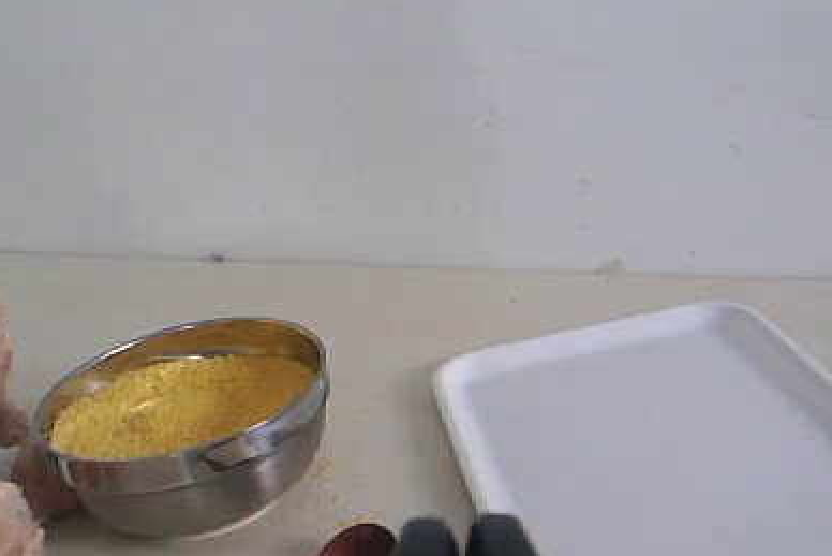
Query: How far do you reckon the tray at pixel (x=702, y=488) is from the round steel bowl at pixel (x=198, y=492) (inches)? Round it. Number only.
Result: 9
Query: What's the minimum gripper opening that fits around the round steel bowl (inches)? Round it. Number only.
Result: 5
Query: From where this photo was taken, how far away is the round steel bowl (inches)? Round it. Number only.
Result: 18
